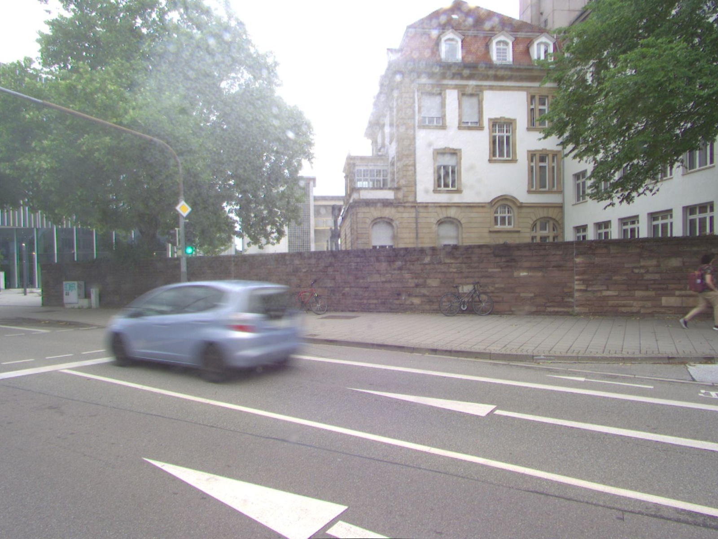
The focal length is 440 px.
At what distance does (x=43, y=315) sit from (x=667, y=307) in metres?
23.3

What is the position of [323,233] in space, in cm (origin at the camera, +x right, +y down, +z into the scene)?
(-501, -477, 6180)

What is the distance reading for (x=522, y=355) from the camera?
329 inches

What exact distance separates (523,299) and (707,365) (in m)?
6.47

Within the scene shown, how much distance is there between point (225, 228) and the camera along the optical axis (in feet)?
89.9

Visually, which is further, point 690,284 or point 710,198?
point 710,198

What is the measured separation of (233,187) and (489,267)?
1639 cm

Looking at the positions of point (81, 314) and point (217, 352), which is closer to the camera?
point (217, 352)

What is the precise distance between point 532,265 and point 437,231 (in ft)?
57.5

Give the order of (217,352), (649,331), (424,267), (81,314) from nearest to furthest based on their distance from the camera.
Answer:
1. (217,352)
2. (649,331)
3. (424,267)
4. (81,314)

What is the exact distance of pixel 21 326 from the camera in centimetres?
1550

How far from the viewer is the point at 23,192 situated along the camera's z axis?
21601 millimetres

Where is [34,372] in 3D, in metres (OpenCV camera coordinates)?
(-5.36, 1.63, 7.26)

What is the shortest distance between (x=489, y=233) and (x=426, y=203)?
5.01m

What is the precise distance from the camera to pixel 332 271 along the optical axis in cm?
1681

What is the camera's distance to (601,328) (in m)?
11.3

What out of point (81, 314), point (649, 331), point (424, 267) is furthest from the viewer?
point (81, 314)

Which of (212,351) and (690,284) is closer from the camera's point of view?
(212,351)

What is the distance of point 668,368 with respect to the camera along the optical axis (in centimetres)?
764

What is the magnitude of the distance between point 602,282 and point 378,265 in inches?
284

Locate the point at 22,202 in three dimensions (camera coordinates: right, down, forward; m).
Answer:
(-14.55, -2.80, 19.14)

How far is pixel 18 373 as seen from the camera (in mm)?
7137

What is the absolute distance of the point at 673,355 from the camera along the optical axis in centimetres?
809
